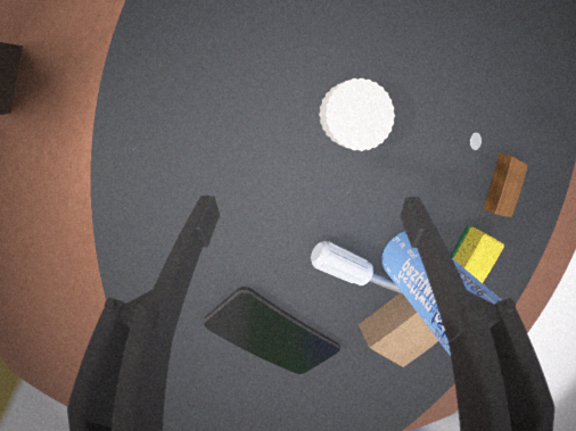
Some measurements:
how far ahead of the gripper tips is the coin @ (475, 141) along its axis
I need it in inches. Tell me briefly.
Answer: The coin @ (475, 141): 4.7 inches.
Looking at the gripper, is the block @ (505, 185) off to its left or its right? Tell me briefly.
Answer: Right, no doubt.
Give me the fingertip distance to the phone @ (269, 332). I need it in inches. Answer in a sentence.
Answer: It's 7.4 inches.
What is the separation between the fingertips and the cap @ (356, 114), in inches? Answer in a sentence.
Answer: I'd put it at 3.5 inches.
